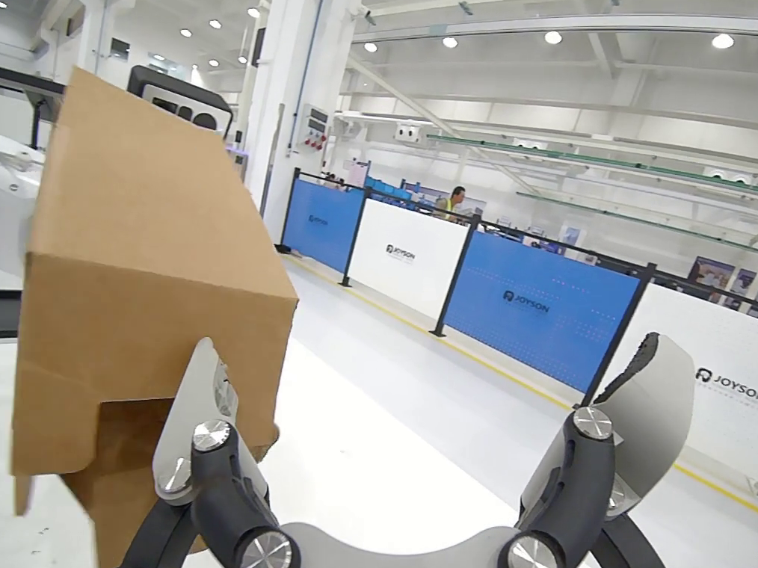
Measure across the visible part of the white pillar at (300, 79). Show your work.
Physical size ≈ 82.4 cm
Opposite edges: (258, 69), (338, 89)
Size in pixels = sqrt((338 - 258)^2 + (89 - 69)^2) = 82 px
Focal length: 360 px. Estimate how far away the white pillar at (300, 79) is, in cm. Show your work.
Depth = focal length * physical size / size in pixels = 360 * 82.4 / 82 = 361.8 cm
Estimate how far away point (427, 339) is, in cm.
298.5
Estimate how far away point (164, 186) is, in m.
0.148
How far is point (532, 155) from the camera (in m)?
5.437
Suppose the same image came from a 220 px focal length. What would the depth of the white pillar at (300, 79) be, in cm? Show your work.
Depth = focal length * physical size / size in pixels = 220 * 82.4 / 82 = 221.1 cm
